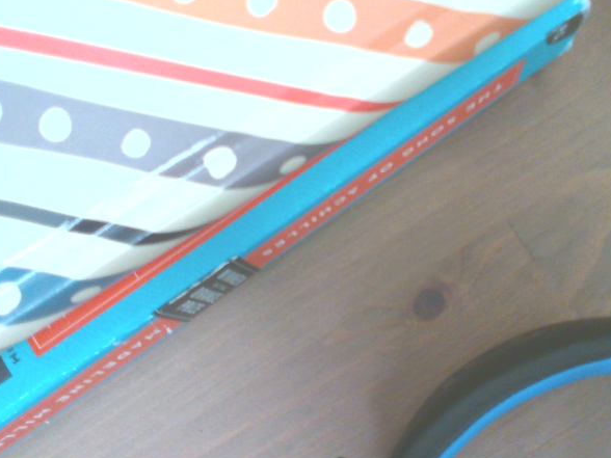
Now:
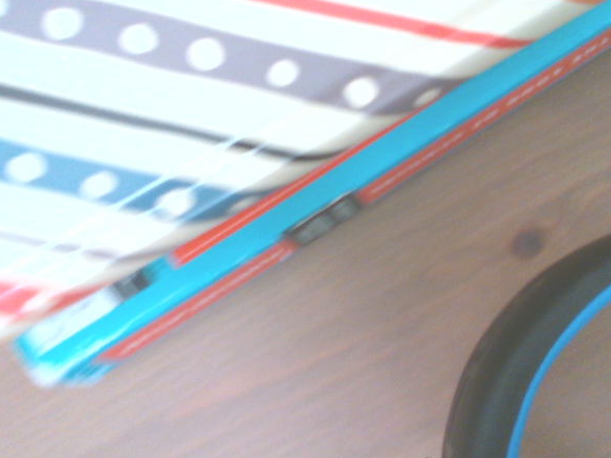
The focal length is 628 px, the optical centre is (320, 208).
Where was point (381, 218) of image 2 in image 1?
[275, 282]
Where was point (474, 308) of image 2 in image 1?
[380, 376]
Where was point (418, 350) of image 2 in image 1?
[322, 427]
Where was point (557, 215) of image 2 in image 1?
[460, 270]
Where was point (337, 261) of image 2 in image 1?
[228, 332]
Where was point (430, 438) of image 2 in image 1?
out of view
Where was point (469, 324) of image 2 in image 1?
[375, 394]
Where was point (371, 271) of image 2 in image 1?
[267, 342]
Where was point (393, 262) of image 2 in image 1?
[290, 330]
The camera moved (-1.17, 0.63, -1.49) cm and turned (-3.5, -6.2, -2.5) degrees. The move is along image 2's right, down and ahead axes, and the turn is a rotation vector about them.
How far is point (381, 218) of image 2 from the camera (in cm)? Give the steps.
In image 1: (275, 282)
Lens distortion: small
Without the rotation = (275, 282) rotated by (3.5, 6.2, 2.5) degrees = (341, 243)
Shift in x = 341 − 381 = -40 px
Pixels from centre = 341 − 320 = 21 px
Depth = (focal length × move right − pixels from centre × move ahead) / shift = (628 × (-1.17) − 21 × (-1.49)) / (-40) = (-734.76 − (-31.29)) / (-40) = -703.47 / (-40) = 17.6 cm
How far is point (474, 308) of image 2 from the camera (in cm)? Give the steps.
In image 1: (380, 376)
Lens distortion: small
Without the rotation = (380, 376) rotated by (3.5, 6.2, 2.5) degrees = (442, 342)
Shift in y = 342 − 308 = 34 px
Pixels from centre = 342 − 208 = 134 px
Depth = (focal length × move down − pixels from centre × move ahead) / shift = (628 × 0.63 − 134 × (-1.49)) / 34 = (395.64 − (-199.66)) / 34 = 595.3 / 34 = 17.5 cm
